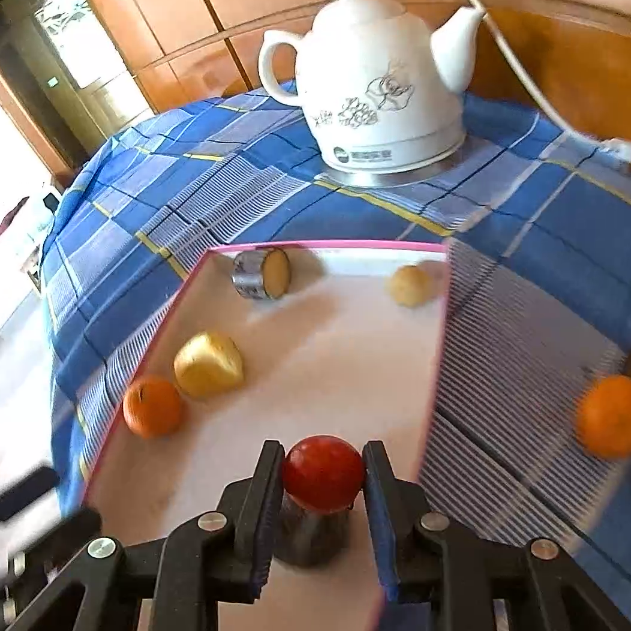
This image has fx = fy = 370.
the red tomato @ column 321, row 468 width across ... 0.024 m
the blue checked cloth @ column 577, row 263 depth ... 0.204 m
the tray @ column 334, row 357 camera depth ... 0.222 m
the red tomato @ column 321, row 468 z distance from camera ... 0.105 m
